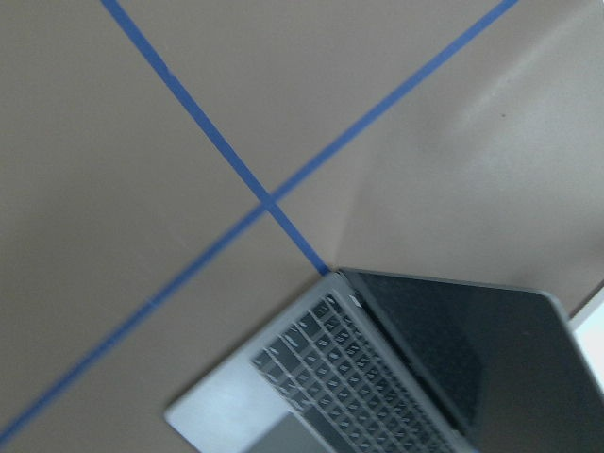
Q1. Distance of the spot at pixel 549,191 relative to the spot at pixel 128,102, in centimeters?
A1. 41.5 cm

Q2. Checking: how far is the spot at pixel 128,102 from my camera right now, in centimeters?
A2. 34.4 cm

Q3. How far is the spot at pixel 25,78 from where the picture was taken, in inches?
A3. 12.7 in

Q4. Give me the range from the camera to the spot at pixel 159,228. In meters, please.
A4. 0.365 m

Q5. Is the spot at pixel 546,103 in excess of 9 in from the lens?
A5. yes

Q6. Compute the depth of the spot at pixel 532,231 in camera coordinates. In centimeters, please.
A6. 45.7 cm

